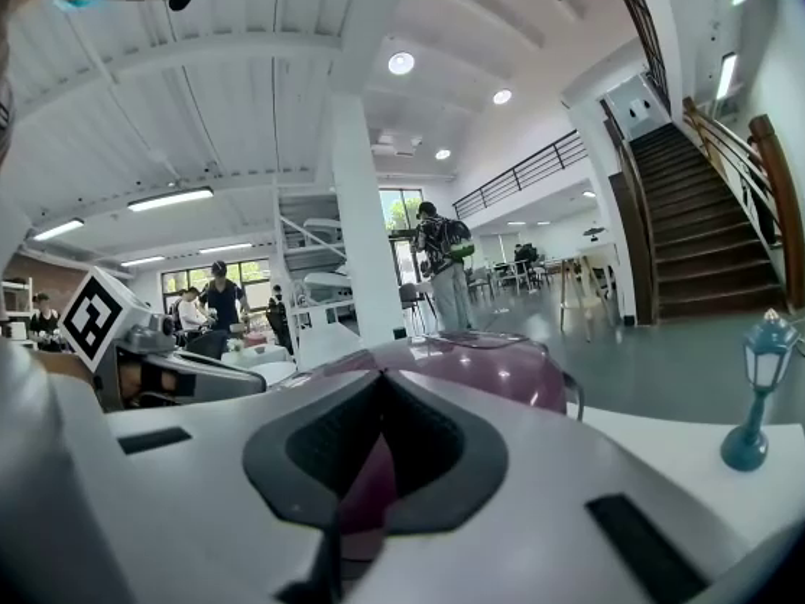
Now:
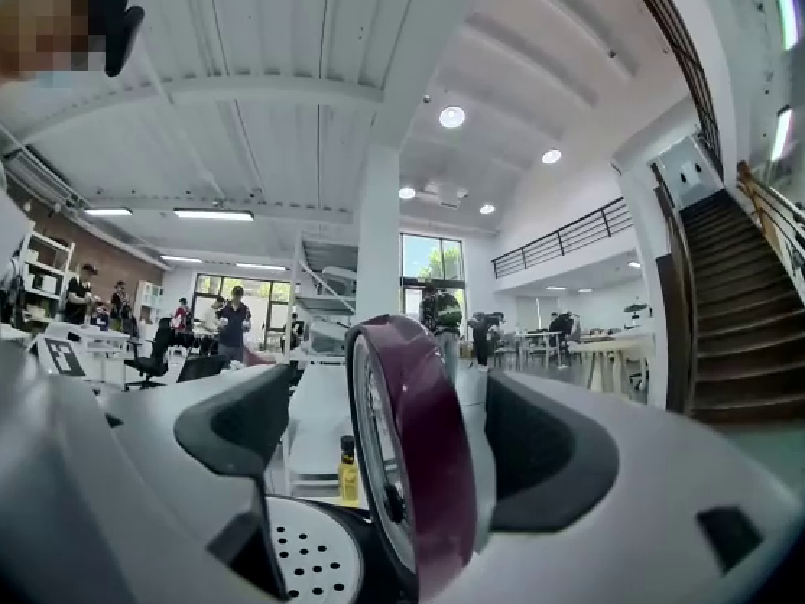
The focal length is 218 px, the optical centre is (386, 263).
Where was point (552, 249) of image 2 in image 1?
[509, 186]
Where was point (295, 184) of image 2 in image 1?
[252, 148]
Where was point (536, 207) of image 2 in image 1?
[491, 148]
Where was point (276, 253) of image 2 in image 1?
[240, 230]
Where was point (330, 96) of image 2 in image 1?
[286, 47]
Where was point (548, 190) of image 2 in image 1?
[501, 130]
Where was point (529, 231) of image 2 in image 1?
[485, 172]
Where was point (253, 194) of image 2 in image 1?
[208, 168]
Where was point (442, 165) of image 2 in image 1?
[395, 114]
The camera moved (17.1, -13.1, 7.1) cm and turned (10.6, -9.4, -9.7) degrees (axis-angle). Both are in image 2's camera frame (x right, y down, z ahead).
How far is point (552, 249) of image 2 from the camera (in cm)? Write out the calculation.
Same point in image 1: (509, 186)
Lens distortion: too large to triangulate
Depth by eye ≈ 570.5 cm
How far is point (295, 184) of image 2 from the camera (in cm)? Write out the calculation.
Same point in image 1: (252, 148)
Lens distortion: too large to triangulate
Depth by eye ≈ 256.4 cm
